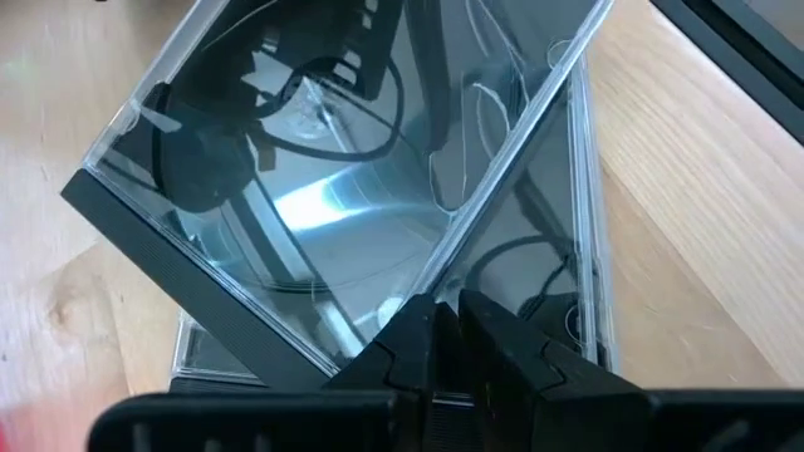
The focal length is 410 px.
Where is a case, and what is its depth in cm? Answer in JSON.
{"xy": [333, 171], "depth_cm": 13.8}
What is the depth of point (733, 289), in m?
0.103
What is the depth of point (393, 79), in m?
0.140
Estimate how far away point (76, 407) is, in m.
0.149
